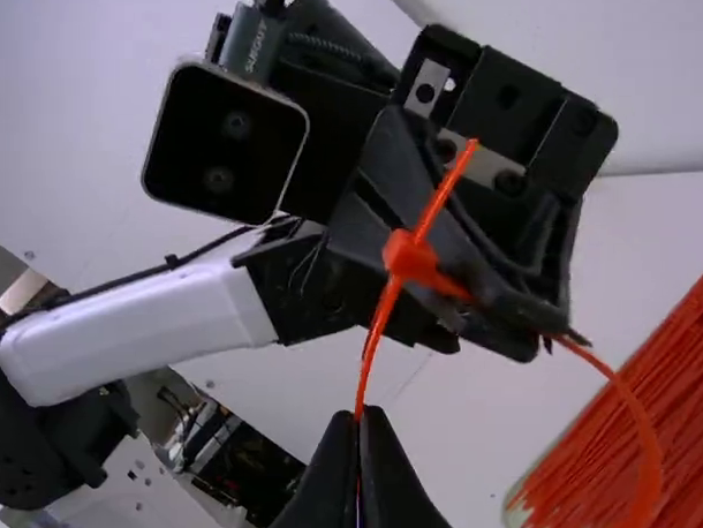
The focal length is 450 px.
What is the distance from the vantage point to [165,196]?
13.4 cm

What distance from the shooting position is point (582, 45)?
0.60m

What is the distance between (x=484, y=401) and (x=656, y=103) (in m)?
0.46

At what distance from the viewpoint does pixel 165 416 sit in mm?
1836

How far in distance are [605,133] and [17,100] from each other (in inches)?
36.08

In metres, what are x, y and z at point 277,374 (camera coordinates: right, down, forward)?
(-0.141, 0.209, 0.857)

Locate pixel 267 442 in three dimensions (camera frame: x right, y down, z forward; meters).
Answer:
(-0.334, 0.713, 1.804)

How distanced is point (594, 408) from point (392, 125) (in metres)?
0.46

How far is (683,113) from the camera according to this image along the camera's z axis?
22.09 inches

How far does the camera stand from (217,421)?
5.712 feet

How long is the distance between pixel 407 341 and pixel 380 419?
0.09 metres

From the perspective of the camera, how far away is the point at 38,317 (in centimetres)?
29.4

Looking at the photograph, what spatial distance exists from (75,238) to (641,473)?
87.2 cm

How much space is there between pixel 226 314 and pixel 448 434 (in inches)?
19.73

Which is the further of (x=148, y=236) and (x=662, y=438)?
(x=148, y=236)

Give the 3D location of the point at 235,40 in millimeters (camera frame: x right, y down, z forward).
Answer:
(-34, -65, 131)

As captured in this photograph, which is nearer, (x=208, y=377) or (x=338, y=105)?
(x=338, y=105)

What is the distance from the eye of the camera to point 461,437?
24.68 inches

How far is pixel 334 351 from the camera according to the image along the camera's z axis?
33.74 inches

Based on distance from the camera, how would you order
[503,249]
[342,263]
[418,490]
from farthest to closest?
1. [342,263]
2. [503,249]
3. [418,490]

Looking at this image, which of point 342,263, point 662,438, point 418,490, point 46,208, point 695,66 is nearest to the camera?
point 418,490

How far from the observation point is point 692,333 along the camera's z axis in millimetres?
428

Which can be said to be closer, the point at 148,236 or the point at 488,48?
the point at 488,48
